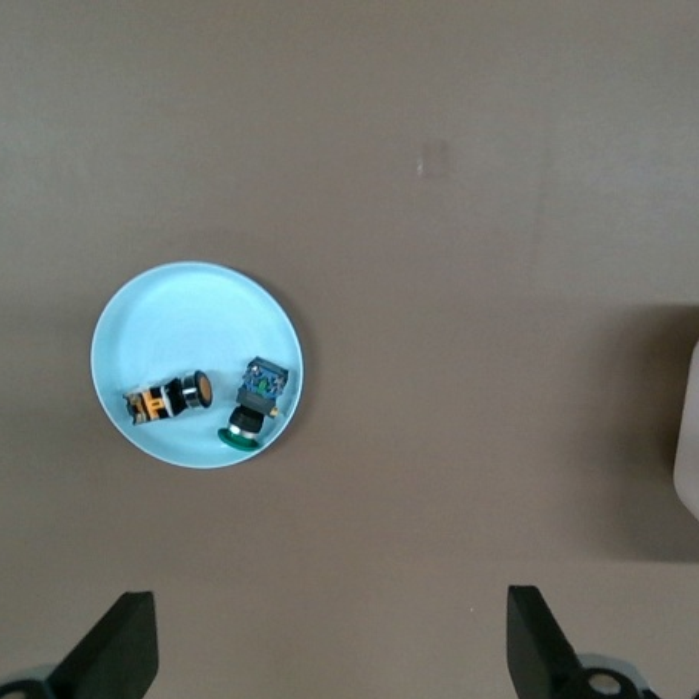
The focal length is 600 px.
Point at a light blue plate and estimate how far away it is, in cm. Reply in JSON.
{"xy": [186, 318], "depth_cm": 52.7}
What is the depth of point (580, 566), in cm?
58.7
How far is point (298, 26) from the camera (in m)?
0.47
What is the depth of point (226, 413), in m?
0.55
